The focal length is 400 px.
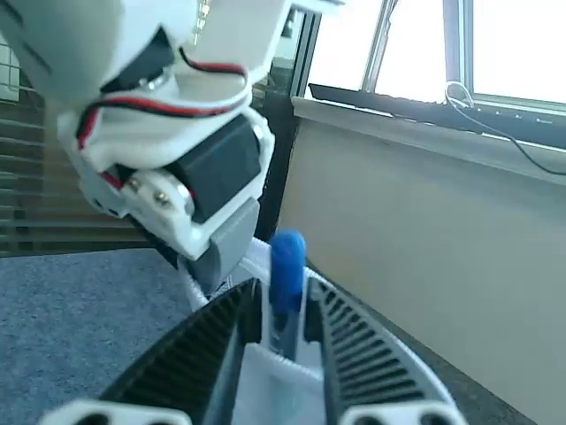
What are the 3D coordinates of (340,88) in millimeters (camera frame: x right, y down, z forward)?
(65, -175, 560)

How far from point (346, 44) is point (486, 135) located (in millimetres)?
419

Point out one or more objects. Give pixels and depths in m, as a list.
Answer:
- blue pen [287,260]: 0.121 m

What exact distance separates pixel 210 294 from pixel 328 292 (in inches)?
3.06

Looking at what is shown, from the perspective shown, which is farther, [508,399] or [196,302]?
[508,399]

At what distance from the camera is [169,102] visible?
0.109m

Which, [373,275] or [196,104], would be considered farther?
[373,275]

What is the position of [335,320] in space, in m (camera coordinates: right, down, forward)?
(0.011, 0.028, 0.106)

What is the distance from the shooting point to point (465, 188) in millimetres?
460

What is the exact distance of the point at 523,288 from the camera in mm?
418

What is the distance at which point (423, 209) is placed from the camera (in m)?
0.507

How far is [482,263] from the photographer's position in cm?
45.1

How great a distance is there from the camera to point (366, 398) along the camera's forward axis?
3.11 inches

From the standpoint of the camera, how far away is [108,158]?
4.34 inches

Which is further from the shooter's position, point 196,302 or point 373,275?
point 373,275

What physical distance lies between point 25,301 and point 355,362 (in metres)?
0.439

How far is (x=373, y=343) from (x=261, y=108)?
64.5 centimetres

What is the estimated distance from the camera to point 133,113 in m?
0.109
